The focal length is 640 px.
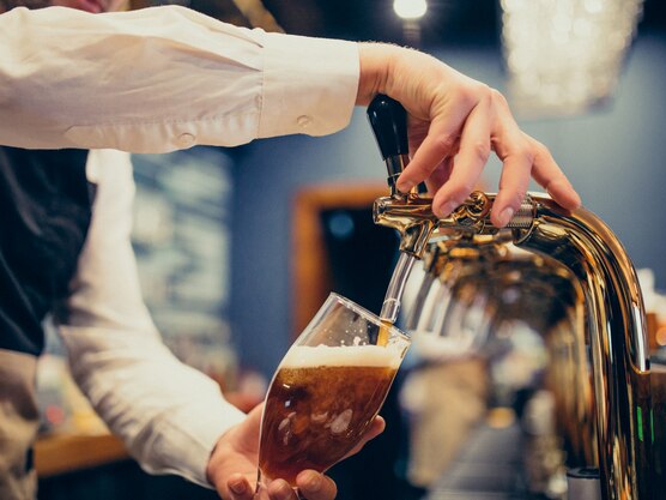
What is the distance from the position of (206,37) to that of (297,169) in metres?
3.94

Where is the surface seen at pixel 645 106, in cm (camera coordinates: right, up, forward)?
(179, 83, 374)

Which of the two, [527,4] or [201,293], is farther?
[201,293]

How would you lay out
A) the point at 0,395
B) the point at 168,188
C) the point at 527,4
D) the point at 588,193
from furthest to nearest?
the point at 168,188
the point at 588,193
the point at 527,4
the point at 0,395

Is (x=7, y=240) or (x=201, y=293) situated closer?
(x=7, y=240)

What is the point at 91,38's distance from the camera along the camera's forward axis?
24.3 inches

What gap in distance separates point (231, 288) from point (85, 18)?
170 inches

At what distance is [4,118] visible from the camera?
628mm

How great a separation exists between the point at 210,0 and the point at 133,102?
65cm

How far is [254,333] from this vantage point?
474cm

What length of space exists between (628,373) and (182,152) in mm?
4331

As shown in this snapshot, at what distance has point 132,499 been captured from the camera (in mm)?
2499

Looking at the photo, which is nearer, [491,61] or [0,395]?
[0,395]

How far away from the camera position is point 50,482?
6.46 feet

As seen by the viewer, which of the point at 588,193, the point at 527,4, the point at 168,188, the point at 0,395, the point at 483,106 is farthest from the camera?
the point at 168,188

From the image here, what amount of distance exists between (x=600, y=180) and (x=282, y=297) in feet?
7.40

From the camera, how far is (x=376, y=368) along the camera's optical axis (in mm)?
685

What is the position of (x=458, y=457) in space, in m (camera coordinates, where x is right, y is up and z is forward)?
(0.60, -1.00, 3.11)

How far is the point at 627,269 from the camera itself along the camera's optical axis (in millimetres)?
629

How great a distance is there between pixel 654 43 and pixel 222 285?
128 inches

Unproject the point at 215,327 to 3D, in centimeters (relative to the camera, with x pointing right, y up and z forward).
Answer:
(-88, -58, 477)

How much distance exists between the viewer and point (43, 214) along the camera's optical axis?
118cm

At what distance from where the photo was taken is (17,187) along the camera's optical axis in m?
1.14
